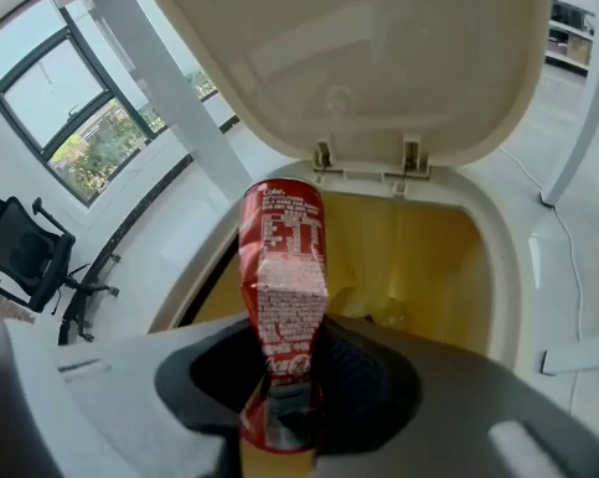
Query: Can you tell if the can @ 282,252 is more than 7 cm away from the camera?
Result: yep
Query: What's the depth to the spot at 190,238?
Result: about 84.4 cm
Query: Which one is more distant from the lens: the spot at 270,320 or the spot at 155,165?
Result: the spot at 155,165
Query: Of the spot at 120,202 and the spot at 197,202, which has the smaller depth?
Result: the spot at 197,202
